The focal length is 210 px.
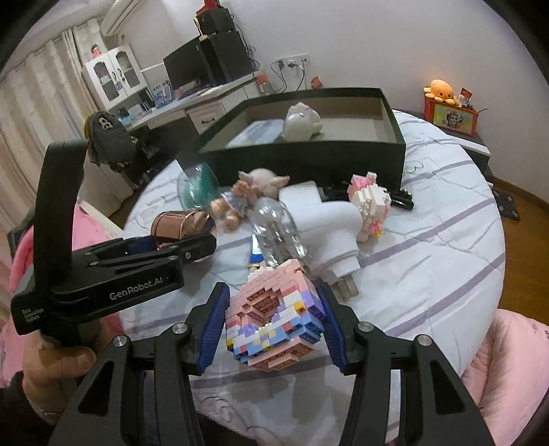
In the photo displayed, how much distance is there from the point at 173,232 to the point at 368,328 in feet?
0.523

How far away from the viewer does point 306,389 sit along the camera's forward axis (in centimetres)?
10.6

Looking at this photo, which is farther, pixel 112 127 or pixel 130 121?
pixel 130 121

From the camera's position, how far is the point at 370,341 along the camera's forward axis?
6.7 centimetres

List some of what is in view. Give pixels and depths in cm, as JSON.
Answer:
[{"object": "white plug adapter", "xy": [336, 233], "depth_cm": 13.3}, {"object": "pastel brick model", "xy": [275, 323], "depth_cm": 9.3}]

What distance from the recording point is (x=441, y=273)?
4.85 inches

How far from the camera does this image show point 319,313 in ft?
0.307

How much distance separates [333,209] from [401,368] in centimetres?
10.6

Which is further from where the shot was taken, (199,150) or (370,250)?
(199,150)

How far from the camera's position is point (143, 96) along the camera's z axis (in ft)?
5.814

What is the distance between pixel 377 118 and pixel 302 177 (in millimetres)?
228

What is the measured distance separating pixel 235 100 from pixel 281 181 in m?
1.200

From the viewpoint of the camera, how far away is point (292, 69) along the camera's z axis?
111.7 cm

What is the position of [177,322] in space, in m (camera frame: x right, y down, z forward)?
(-0.082, 0.076, 0.162)

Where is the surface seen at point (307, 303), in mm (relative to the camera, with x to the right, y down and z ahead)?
(17, 31, 93)

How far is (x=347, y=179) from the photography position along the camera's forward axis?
0.203 metres

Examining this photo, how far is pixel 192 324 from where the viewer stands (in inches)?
3.24

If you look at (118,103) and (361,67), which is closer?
(361,67)
